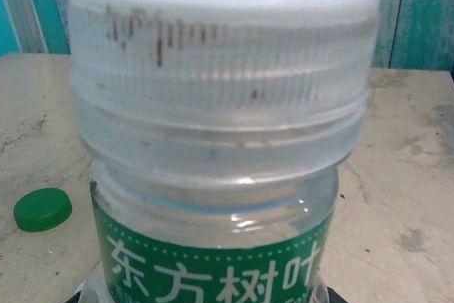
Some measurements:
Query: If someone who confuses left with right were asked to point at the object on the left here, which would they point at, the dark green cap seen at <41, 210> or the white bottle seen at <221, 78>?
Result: the white bottle
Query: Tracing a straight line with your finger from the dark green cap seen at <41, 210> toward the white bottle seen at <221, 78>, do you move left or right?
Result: right
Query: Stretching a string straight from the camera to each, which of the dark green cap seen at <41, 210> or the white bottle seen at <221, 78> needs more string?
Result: the dark green cap
